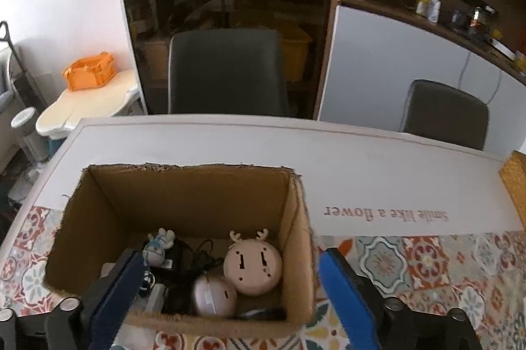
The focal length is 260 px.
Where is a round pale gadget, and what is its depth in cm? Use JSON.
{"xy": [212, 296], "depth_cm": 26.5}
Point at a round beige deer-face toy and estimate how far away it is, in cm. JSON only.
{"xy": [253, 268], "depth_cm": 29.0}
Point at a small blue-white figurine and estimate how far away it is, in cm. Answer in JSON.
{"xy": [157, 249], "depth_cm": 28.8}
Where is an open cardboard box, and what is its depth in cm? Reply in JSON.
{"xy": [182, 200], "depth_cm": 29.6}
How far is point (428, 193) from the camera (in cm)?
41.1
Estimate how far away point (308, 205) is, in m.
0.408
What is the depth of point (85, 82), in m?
1.237
